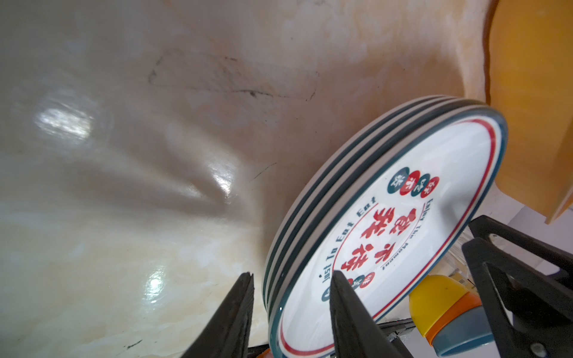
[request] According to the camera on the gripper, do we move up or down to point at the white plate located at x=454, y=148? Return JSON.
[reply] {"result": "up"}
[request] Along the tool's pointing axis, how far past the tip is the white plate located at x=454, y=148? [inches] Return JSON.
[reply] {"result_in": 2.0}
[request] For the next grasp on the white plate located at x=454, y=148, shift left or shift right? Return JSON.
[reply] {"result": "right"}
